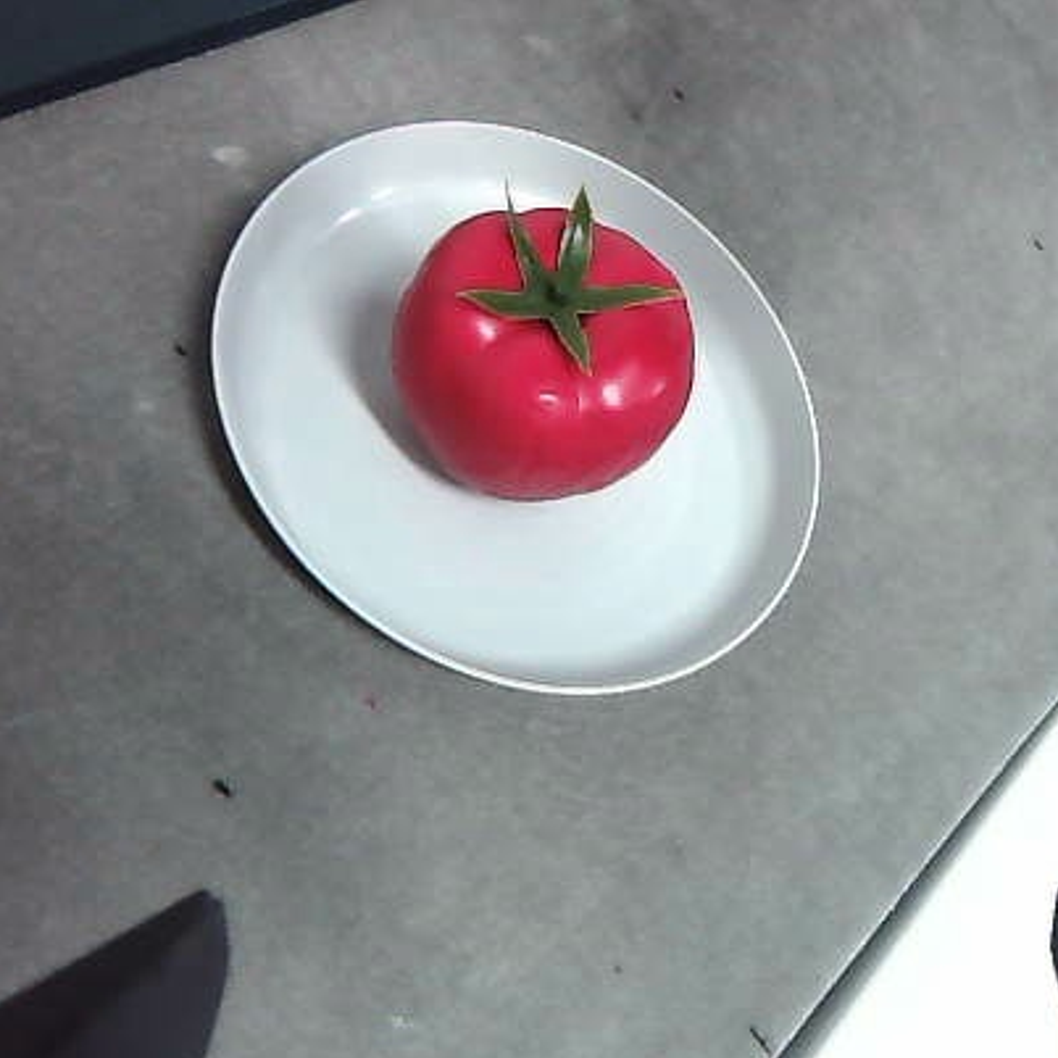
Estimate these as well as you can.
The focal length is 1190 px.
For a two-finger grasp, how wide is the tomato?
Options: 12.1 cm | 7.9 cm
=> 7.9 cm
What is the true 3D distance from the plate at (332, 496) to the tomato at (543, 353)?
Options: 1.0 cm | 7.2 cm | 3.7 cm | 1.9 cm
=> 7.2 cm
